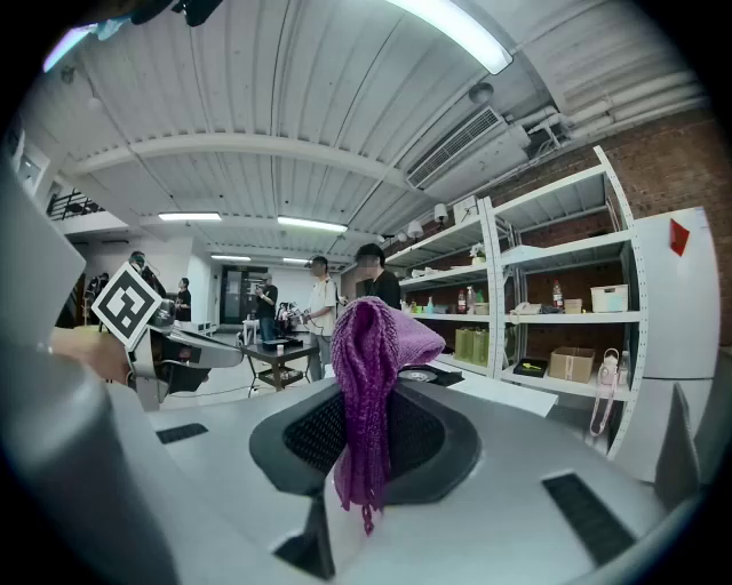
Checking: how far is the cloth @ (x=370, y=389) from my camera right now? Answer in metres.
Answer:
0.083 metres.
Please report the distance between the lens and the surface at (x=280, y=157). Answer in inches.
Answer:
66.9 inches.
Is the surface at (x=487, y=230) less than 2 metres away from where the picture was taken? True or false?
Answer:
True.
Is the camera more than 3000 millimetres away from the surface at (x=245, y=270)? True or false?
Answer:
True.
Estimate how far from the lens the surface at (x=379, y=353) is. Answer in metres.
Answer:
0.088 metres.
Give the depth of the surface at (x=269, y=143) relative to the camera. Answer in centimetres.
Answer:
130.2 centimetres.
